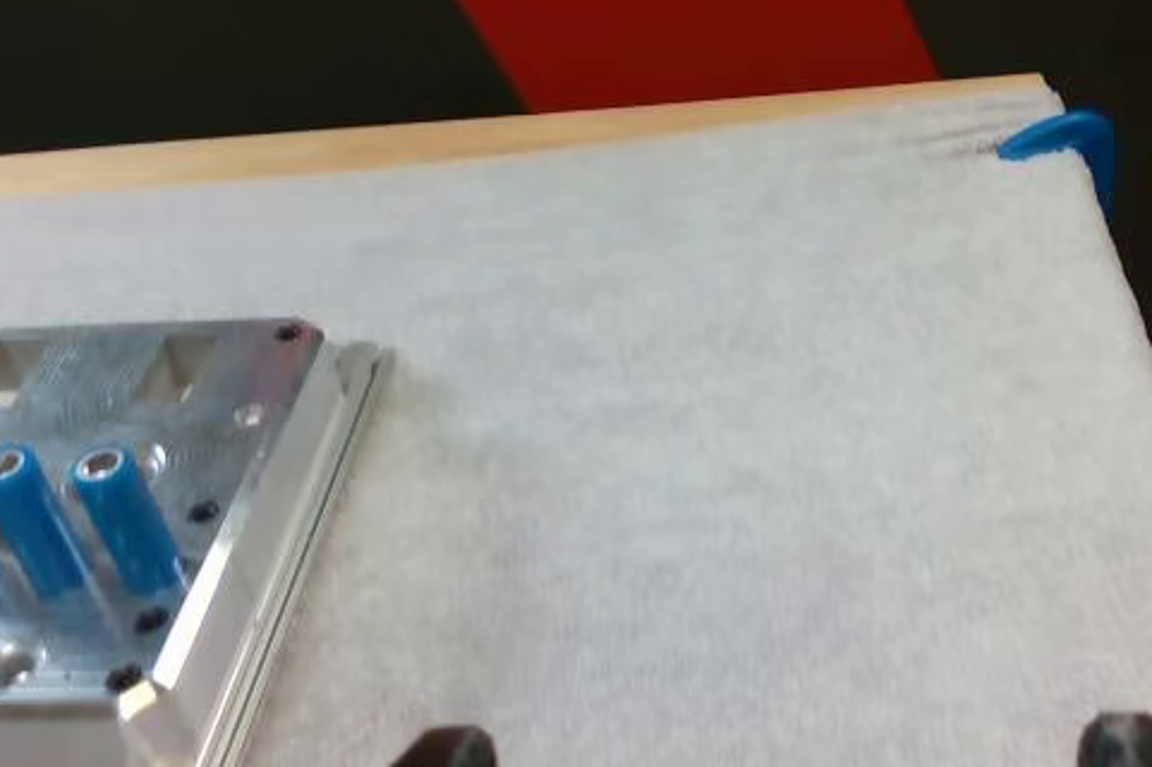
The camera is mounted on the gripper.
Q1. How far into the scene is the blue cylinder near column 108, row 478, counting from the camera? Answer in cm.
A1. 43 cm

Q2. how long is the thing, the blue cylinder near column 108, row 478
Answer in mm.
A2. 47 mm

